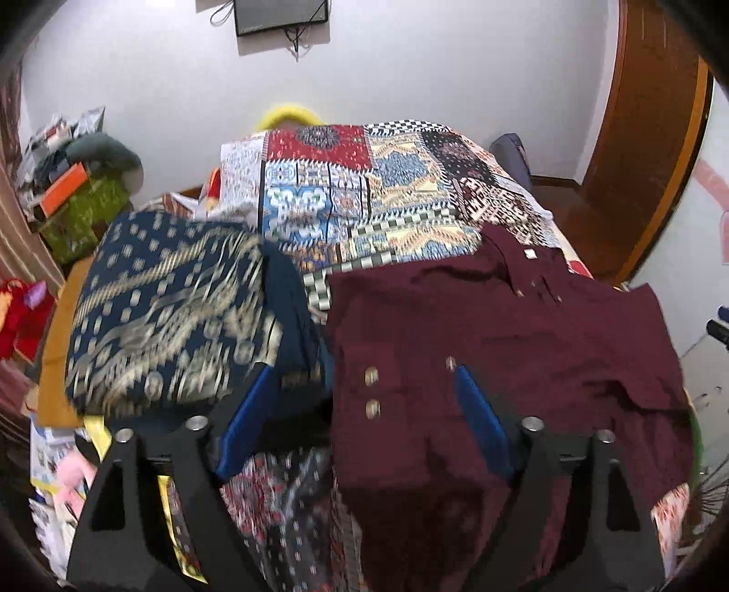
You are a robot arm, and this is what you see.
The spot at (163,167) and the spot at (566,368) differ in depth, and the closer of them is the spot at (566,368).
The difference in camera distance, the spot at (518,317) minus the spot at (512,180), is -0.302 m.
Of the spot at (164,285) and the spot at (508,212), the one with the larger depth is the spot at (508,212).
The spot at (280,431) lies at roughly 0.231 m from the camera.
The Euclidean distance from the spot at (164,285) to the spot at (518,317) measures 0.365 m.
